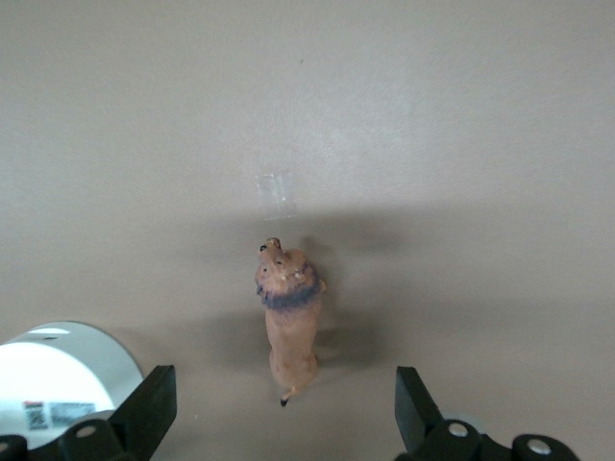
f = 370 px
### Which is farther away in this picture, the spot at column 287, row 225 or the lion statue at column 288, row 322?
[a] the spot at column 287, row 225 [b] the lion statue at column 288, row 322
[a] the spot at column 287, row 225

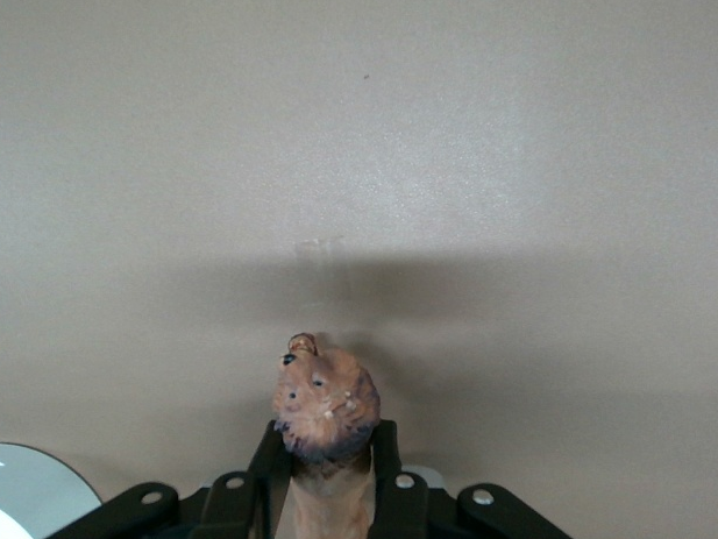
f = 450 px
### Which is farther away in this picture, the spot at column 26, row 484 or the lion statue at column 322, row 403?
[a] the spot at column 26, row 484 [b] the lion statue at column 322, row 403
[a] the spot at column 26, row 484

